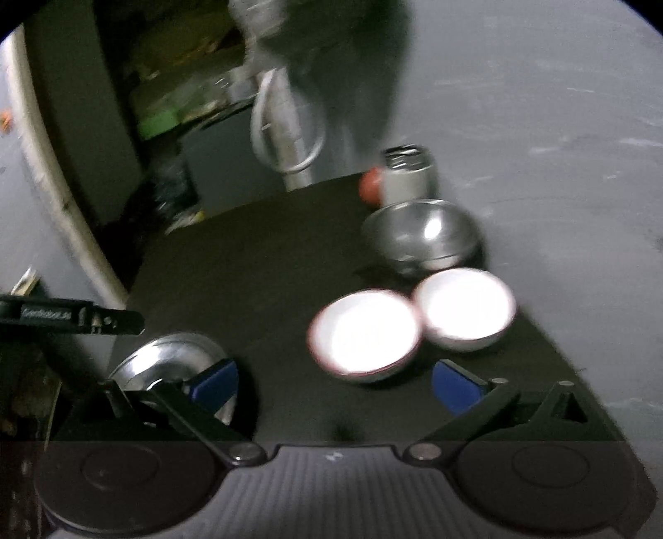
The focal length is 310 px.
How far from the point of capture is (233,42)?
1.344 meters

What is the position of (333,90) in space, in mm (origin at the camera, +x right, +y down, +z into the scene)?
(-9, -449, 593)

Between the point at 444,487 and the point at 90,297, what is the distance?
113.4cm

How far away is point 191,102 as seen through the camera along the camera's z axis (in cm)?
149.7

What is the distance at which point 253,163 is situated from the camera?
3.512 feet

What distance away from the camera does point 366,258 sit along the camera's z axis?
370 mm

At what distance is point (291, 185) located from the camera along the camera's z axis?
2.821 ft

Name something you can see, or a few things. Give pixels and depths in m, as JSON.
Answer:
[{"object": "dark table", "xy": [256, 256], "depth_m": 0.420}]

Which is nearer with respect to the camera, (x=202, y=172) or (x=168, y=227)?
(x=202, y=172)

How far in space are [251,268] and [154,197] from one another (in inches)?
57.43

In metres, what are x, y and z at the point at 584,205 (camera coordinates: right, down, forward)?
(0.174, -0.058, 0.158)

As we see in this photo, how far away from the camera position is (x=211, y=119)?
1088 mm

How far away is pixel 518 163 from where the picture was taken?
212mm

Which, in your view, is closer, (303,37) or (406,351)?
(406,351)

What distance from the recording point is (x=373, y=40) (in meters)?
0.335

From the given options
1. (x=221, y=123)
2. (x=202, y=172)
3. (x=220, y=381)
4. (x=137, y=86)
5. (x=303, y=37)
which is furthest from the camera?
(x=137, y=86)

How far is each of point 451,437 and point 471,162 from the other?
0.956 feet

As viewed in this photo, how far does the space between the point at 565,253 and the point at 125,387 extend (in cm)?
42.4
